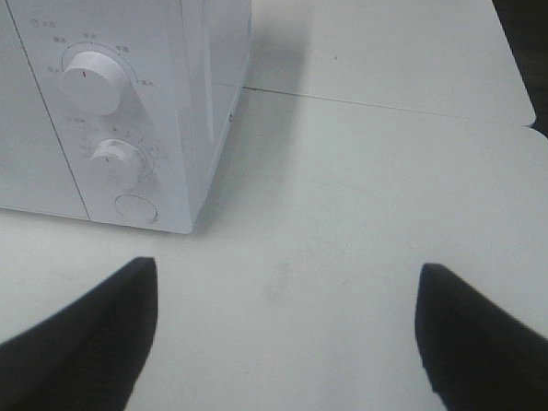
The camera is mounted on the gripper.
Question: Describe the move, relative to the hand, that would put the fingertips at the round button at (x=95, y=84). Report lengths in cm. Leave out the unit. Positive means right and up and forward.
Answer: [-11.7, 2.2, 18.4]

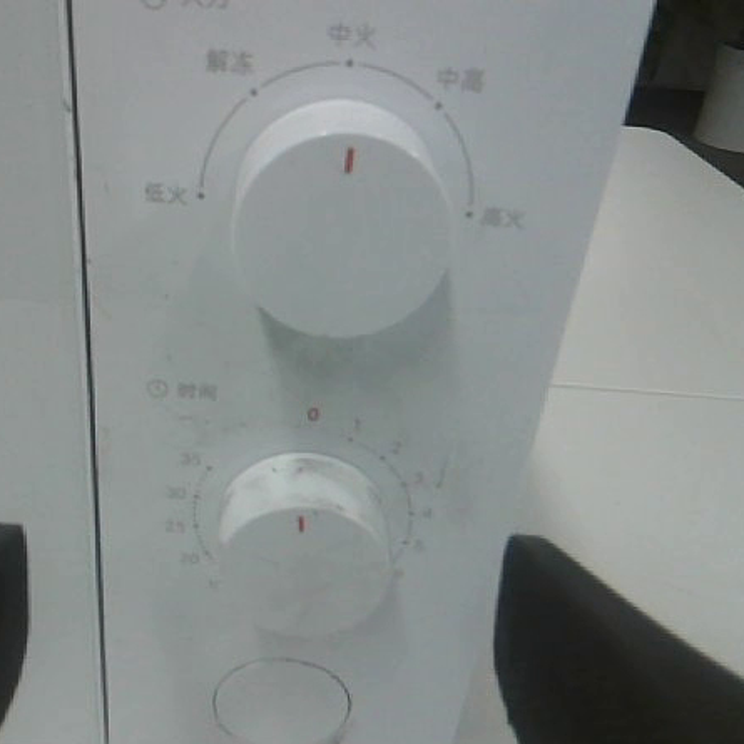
Question: Describe the move, relative to the hand, that would put the fingertips at the round button at (x=278, y=703). Report lengths in cm. Leave out the unit. Positive means right and up and forward.
Answer: [0.3, -8.5, 7.0]

